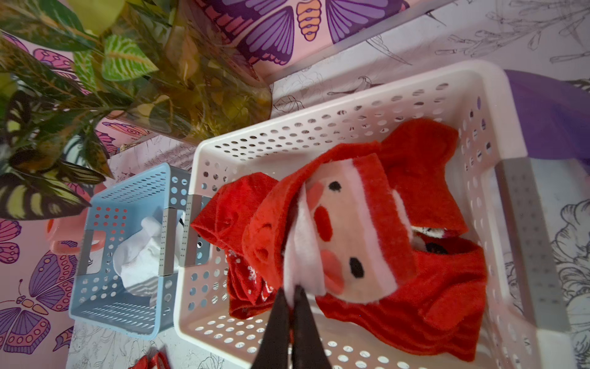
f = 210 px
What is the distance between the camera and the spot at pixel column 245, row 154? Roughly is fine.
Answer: 29 centimetres
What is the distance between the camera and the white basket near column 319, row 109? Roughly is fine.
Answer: 19 centimetres
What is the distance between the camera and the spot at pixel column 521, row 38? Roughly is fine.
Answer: 19 centimetres
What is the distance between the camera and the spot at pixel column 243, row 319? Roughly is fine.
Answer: 24 centimetres
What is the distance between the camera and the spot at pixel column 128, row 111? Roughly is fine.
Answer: 21 centimetres
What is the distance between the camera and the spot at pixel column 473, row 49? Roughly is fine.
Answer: 21 centimetres
